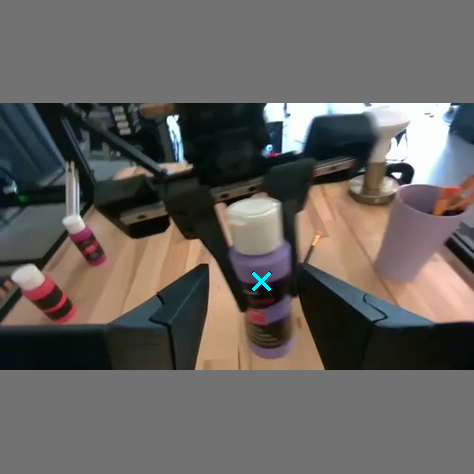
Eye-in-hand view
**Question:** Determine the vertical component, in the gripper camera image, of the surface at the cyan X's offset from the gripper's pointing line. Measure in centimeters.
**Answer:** down: 0.9 cm

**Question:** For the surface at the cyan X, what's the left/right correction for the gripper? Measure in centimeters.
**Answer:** right: 0.2 cm

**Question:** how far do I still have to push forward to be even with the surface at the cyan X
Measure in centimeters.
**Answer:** 0.9 cm

